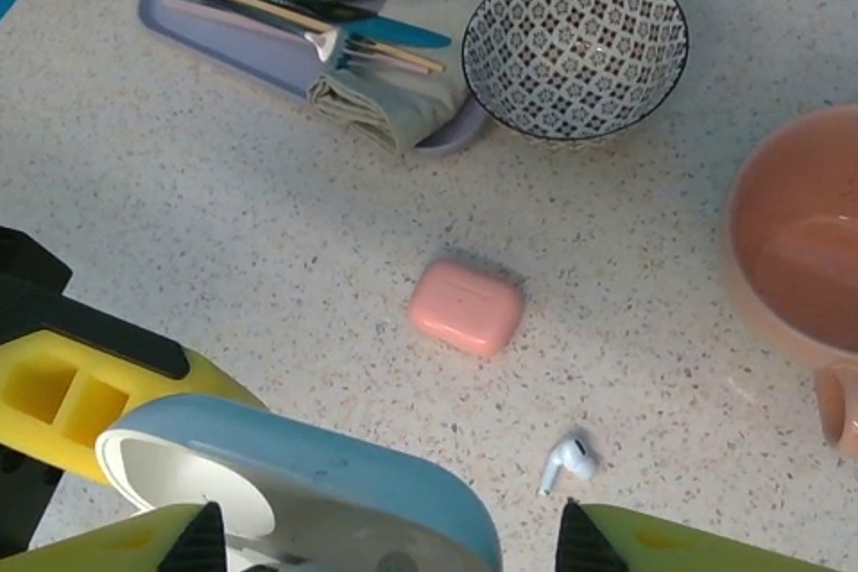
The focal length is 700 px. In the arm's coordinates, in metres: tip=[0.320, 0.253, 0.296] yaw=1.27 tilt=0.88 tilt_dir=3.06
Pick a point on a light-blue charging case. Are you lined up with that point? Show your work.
Light-blue charging case: pixel (326, 476)
Where the gripper would land if lowered vertically: (390, 538)
Gap right in the picture ≈ -0.006 m
Gap up in the picture ≈ 0.007 m
Picture right, in the arm's axes = (cos(yaw), sin(yaw)) = (cos(1.27), sin(1.27)) = (0.296, 0.955)
Picture up, in the arm's axes = (-sin(yaw), cos(yaw)) = (-0.955, 0.296)
Move = gap right × picture right + gap up × picture up = -0.006 × (0.296, 0.955) + 0.007 × (-0.955, 0.296) = (-0.008, -0.004) m
Goal = tip + move = (0.320, 0.253) + (-0.008, -0.004) = (0.312, 0.249) m
Distance to move = √((-0.008)² + (-0.004)²) = 0.009 m
Lined up (within 0.02 m)? 0.009 < 0.02, so yes
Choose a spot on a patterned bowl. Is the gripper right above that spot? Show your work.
Patterned bowl: pixel (575, 42)
Where the gripper would land if lowered vertically: (390, 538)
Gap right in the picture ≈ 0.052 m
Gap up in the picture ≈ 0.288 m
Picture right, in the arm's axes = (cos(yaw), sin(yaw)) = (cos(1.27), sin(1.27)) = (0.296, 0.955)
Picture up, in the arm's axes = (-sin(yaw), cos(yaw)) = (-0.955, 0.296)
Move = gap right × picture right + gap up × picture up = 0.052 × (0.296, 0.955) + 0.288 × (-0.955, 0.296) = (-0.260, 0.135) m
Goal = tip + move = (0.320, 0.253) + (-0.260, 0.135) = (0.060, 0.388) m
Distance to move = √((-0.260)² + 0.135²) = 0.293 m
Lined up (within 0.02 m)? 0.293 ≥ 0.02, so no
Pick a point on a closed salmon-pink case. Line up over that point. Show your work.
Closed salmon-pink case: pixel (466, 307)
Where the gripper would land if lowered vertically: (390, 538)
Gap right in the picture ≈ -0.023 m, ignoring height (the point only appears right of the landing spot because of the viewpoint)
Gap up in the picture ≈ 0.128 m
Picture right, in the arm's axes = (cos(yaw), sin(yaw)) = (cos(1.27), sin(1.27)) = (0.296, 0.955)
Picture up, in the arm's axes = (-sin(yaw), cos(yaw)) = (-0.955, 0.296)
Move = gap right × picture right + gap up × picture up = -0.023 × (0.296, 0.955) + 0.128 × (-0.955, 0.296) = (-0.129, 0.016) m
Goal = tip + move = (0.320, 0.253) + (-0.129, 0.016) = (0.191, 0.269) m
Distance to move = √((-0.129)² + 0.016²) = 0.130 m
Lined up before moving (within 0.02 m)? 0.130 ≥ 0.02, so no
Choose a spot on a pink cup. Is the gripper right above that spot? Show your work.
Pink cup: pixel (853, 244)
Where the gripper would land if lowered vertically: (390, 538)
Gap right in the picture ≈ 0.174 m
Gap up in the picture ≈ 0.146 m
Picture right, in the arm's axes = (cos(yaw), sin(yaw)) = (cos(1.27), sin(1.27)) = (0.296, 0.955)
Picture up, in the arm's axes = (-sin(yaw), cos(yaw)) = (-0.955, 0.296)
Move = gap right × picture right + gap up × picture up = 0.174 × (0.296, 0.955) + 0.146 × (-0.955, 0.296) = (-0.088, 0.209) m
Goal = tip + move = (0.320, 0.253) + (-0.088, 0.209) = (0.232, 0.462) m
Distance to move = √((-0.088)² + 0.209²) = 0.227 m
Lined up (within 0.02 m)? 0.227 ≥ 0.02, so no
